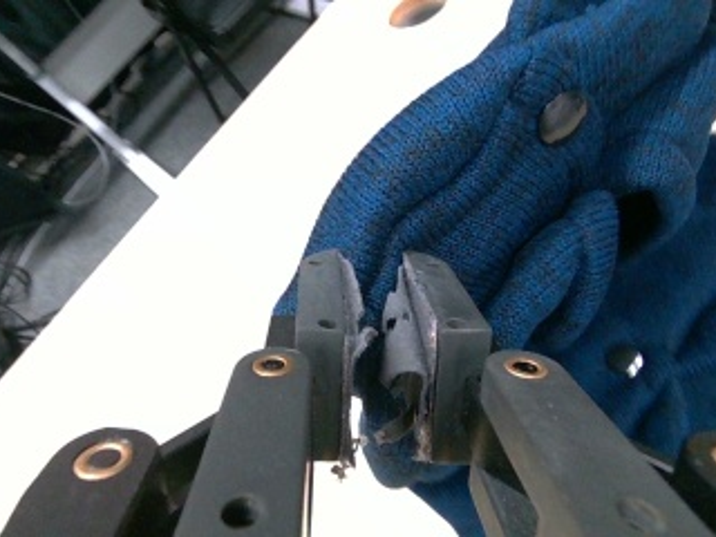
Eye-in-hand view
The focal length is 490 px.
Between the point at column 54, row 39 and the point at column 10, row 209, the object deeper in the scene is the point at column 54, row 39.
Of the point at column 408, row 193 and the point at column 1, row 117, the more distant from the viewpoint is the point at column 1, row 117.
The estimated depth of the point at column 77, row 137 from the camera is 1.75 m.
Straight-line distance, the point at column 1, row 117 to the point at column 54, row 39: 0.33 m.
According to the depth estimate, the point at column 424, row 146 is 0.11 m from the camera.
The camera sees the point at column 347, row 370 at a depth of 0.08 m.
